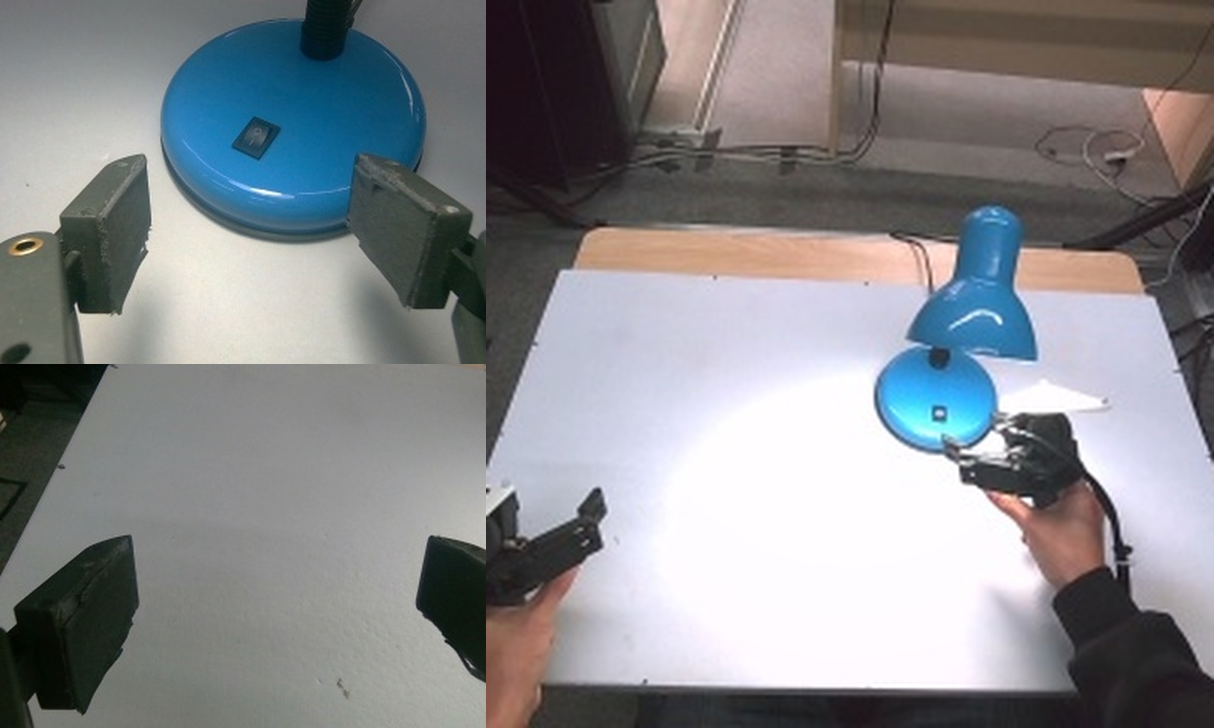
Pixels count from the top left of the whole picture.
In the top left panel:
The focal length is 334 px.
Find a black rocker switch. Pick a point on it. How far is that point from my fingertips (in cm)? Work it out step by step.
Where the fingertips would meet: pixel (251, 200), depth ≈ 11.2 cm
Black rocker switch: pixel (254, 134), depth ≈ 16.1 cm
Forward = object depth - fingertip depth = 16.1 - 11.2 = 4.9 cm
Right of the fingertips ≈ 0.5 cm
Down from the fingertips ≈ -2.8 cm
Distance = sqrt(forward^2 + right^2 + down^2) = sqrt(4.9^2 + 0.5^2 + (-2.8)^2) = 5.7 cm
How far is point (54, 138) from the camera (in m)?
0.206
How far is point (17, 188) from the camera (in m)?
0.189
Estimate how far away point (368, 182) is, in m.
0.094
